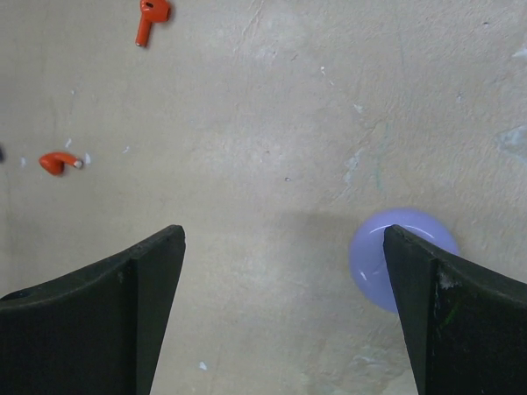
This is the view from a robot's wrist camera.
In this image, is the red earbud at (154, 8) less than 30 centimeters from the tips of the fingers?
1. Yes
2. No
1

